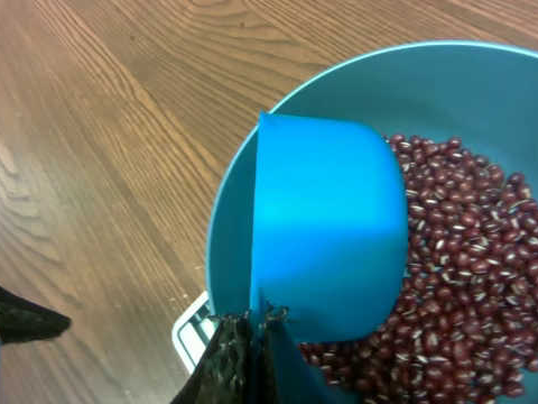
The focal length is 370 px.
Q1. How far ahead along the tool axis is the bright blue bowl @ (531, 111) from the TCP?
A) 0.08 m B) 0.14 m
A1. A) 0.08 m

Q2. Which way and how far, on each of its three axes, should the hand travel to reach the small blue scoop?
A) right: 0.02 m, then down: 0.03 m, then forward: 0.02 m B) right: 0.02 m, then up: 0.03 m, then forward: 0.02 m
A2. B) right: 0.02 m, then up: 0.03 m, then forward: 0.02 m

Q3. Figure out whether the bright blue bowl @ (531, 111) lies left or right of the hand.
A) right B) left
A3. A) right

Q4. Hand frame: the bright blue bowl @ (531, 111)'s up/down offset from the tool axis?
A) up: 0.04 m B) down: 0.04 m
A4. A) up: 0.04 m

